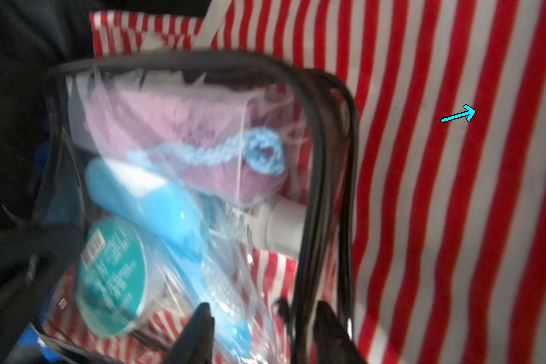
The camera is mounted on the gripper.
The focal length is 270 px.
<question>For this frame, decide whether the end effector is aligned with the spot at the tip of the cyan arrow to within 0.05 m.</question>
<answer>No.</answer>
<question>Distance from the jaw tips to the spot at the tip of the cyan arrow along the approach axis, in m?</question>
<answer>0.032 m.</answer>
